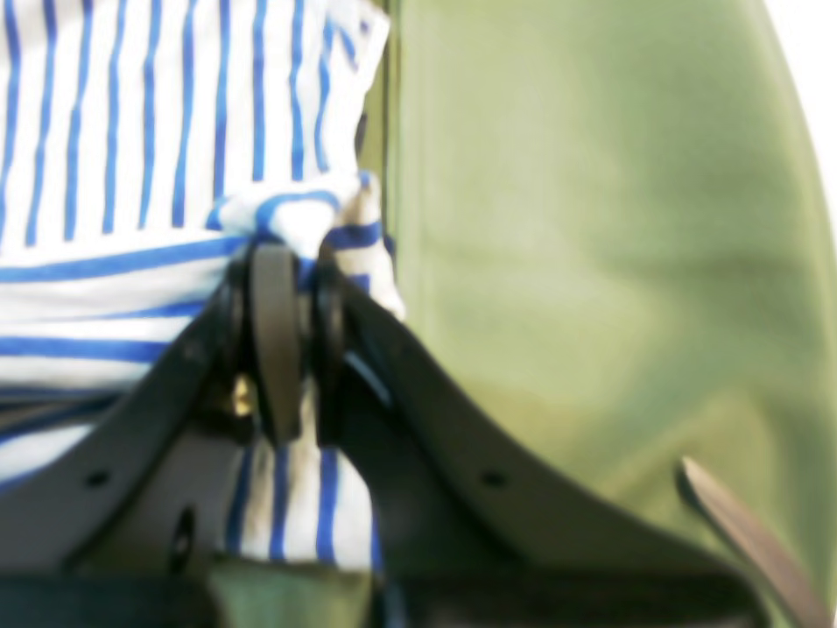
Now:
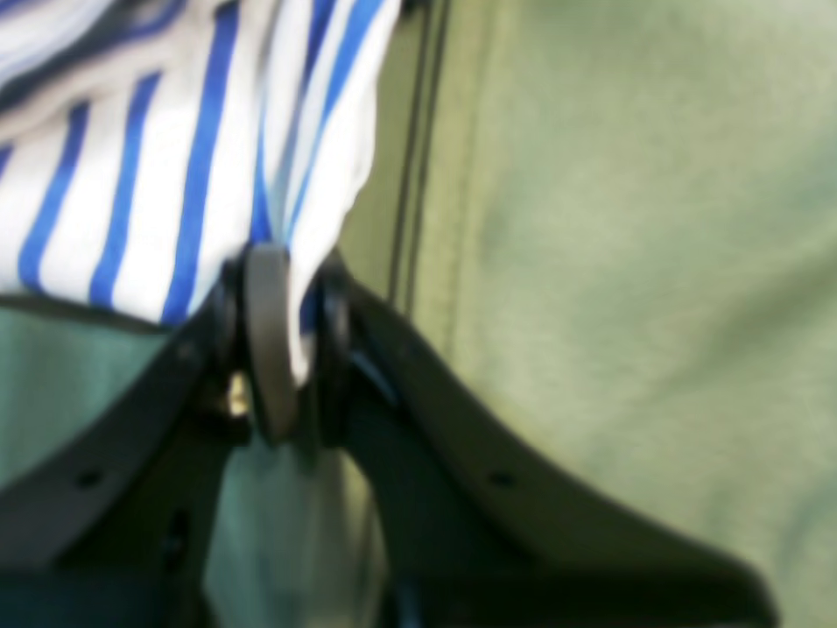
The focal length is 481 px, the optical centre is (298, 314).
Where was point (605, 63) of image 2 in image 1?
[481, 358]
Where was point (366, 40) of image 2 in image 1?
hidden
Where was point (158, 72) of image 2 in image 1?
hidden
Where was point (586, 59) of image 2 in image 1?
[470, 356]
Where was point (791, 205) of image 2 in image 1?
[596, 441]
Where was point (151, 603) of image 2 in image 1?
on the gripper
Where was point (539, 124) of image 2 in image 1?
hidden
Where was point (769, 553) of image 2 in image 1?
out of view
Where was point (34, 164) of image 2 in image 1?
hidden
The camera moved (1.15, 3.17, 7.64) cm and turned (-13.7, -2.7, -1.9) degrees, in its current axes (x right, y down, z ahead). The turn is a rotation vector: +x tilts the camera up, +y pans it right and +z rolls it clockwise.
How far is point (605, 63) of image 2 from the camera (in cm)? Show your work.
Same point in image 1: (481, 358)
Lens distortion: small
With the camera's turn undone = (481, 358) rotated by (13.7, 2.7, 1.9) degrees = (509, 249)
Shift in y = 249 − 63 = 186 px
Pixels from centre = 249 − 314 = -65 px
Depth = (focal length × move down − pixels from centre × move ahead) / shift = (481 × 3.17 − (-65) × 7.64) / 186 = (1524.77 − (-496.6)) / 186 = 2021.37 / 186 = 10.9 cm
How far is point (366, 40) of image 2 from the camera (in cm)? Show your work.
Same point in image 1: hidden, so can't triangulate
Estimated depth ≈ 10.8 cm
